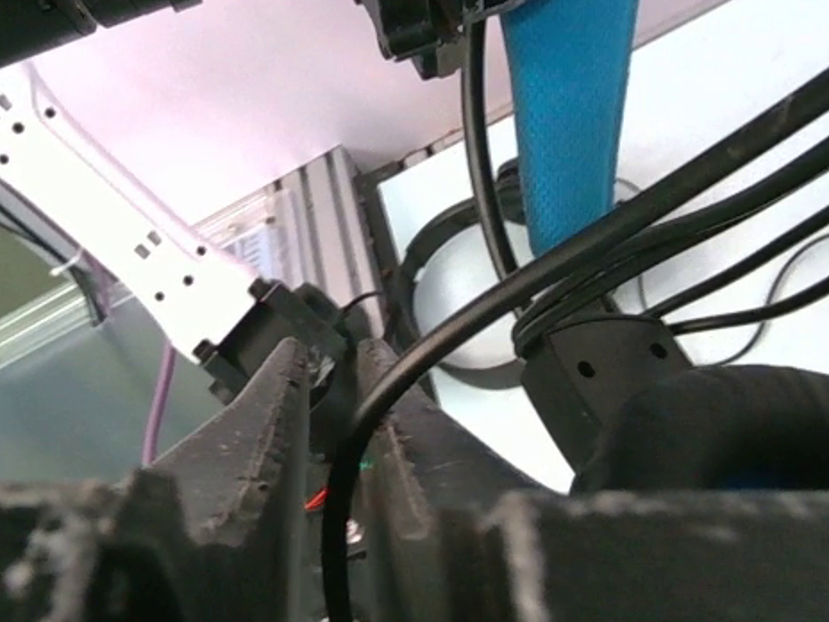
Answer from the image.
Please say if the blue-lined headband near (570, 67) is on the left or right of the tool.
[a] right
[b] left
a
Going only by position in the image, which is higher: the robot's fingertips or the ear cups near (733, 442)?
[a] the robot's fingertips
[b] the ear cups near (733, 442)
a
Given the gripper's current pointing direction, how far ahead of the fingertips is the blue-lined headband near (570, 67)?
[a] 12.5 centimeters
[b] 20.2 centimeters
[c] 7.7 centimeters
c
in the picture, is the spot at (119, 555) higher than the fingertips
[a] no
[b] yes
a
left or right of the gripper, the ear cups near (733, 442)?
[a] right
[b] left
a
